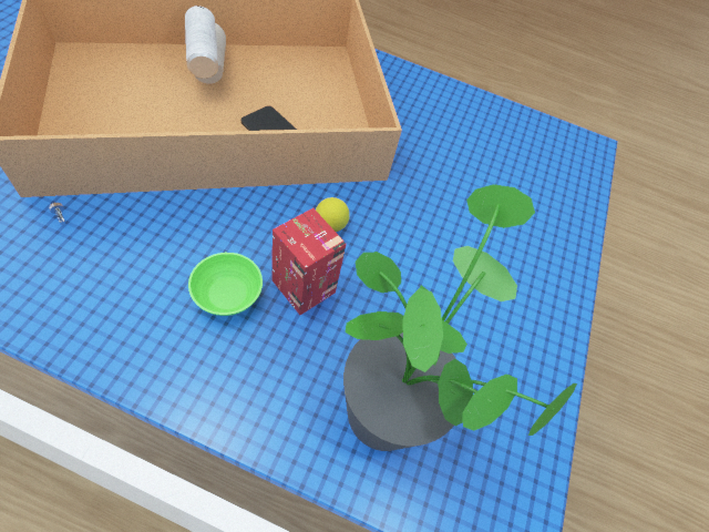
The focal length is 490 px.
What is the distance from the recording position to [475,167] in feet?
3.117

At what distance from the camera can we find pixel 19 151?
695 mm

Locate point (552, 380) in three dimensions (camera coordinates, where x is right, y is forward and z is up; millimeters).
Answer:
(294, 730, -171)

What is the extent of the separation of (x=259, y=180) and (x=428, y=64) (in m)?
2.008

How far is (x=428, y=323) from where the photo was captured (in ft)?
1.275

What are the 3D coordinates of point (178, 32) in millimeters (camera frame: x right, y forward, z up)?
(-357, 996, 474)

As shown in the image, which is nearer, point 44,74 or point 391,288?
point 391,288

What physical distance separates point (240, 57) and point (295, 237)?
0.576 metres

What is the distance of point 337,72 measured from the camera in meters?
1.041

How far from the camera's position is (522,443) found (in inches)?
26.49

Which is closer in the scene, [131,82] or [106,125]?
[106,125]

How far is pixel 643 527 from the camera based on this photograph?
1467 millimetres

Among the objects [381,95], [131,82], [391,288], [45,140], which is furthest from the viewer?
[131,82]

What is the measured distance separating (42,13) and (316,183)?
60.3 centimetres

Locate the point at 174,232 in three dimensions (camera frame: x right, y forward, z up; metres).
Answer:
(-0.285, 0.775, 0.053)

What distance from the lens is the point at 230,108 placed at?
938mm

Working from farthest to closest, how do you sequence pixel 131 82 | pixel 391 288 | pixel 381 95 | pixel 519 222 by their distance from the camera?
pixel 131 82, pixel 381 95, pixel 391 288, pixel 519 222

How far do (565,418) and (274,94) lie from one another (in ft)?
2.541

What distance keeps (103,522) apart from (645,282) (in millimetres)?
2045

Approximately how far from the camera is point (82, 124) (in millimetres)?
863

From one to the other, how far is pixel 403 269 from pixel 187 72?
0.594m

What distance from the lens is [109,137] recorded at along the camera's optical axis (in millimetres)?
704

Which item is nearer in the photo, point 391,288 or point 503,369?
point 391,288
